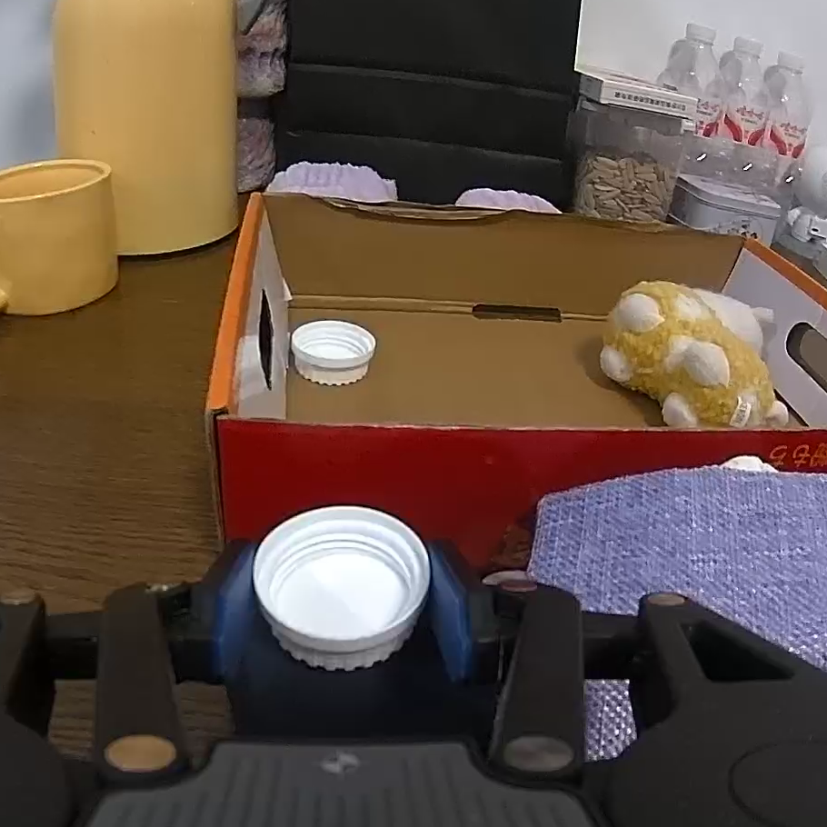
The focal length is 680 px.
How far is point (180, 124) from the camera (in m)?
0.430
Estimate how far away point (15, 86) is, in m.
0.655
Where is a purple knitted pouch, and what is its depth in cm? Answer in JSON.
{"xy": [794, 595], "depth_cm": 12.7}
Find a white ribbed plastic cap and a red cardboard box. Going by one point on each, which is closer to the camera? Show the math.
White ribbed plastic cap: pixel (339, 583), depth ≈ 13.4 cm
Red cardboard box: pixel (387, 468), depth ≈ 18.9 cm
Depths: 13.4 < 18.9
Closer: white ribbed plastic cap
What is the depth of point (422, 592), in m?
0.129
